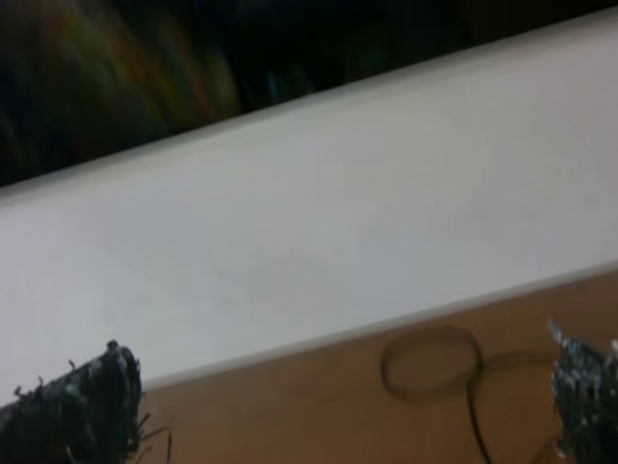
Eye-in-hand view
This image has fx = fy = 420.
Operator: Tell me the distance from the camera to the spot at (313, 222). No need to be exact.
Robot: About 26 inches.
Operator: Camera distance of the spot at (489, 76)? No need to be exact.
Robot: About 23 inches.
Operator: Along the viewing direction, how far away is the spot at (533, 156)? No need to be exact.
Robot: About 24 inches.
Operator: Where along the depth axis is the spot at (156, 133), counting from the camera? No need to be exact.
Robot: About 26 inches.
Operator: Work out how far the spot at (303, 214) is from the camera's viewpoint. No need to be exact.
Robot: About 26 inches.
